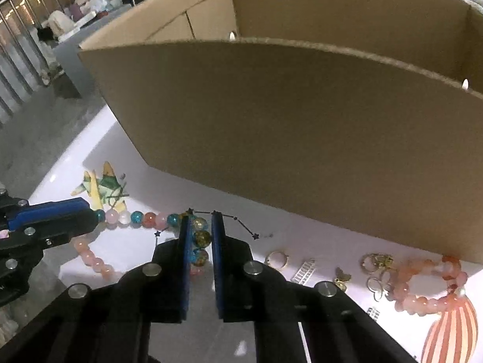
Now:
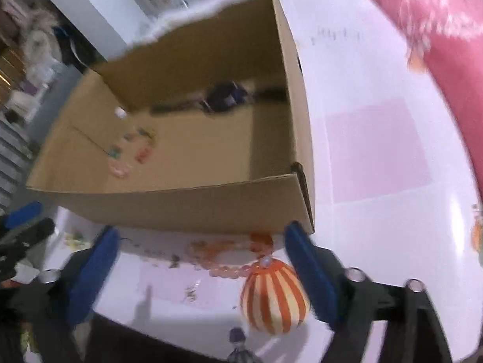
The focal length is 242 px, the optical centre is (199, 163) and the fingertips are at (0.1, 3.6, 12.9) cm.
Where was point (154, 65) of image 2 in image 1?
out of view
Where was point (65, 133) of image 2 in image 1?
[171, 7]
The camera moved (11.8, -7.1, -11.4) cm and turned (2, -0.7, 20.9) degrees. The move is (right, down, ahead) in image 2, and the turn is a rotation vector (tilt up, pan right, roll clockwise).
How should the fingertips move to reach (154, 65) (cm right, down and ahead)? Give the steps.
Same point in image 1: out of view, so can't triangulate
Estimated depth ≈ 30.5 cm
Right of the camera ≈ -6.0 cm
Down from the camera ≈ -13.3 cm
Offset = (right, down, depth) - fingertips = (-6.0, -13.3, 30.5) - (0.1, 3.6, 12.9) = (-6.1, -16.9, 17.6) cm
Between the fingers? no
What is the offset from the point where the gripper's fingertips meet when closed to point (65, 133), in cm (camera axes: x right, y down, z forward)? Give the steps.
Same point in image 1: (171, 7)
Lens distortion: too large to triangulate
Estimated depth ≈ 29.8 cm
Right of the camera ≈ -18.6 cm
Down from the camera ≈ -4.2 cm
Offset = (right, down, depth) - fingertips = (-18.6, -4.2, 29.8) - (0.1, 3.6, 12.9) = (-18.7, -7.8, 16.9) cm
Between the fingers? no
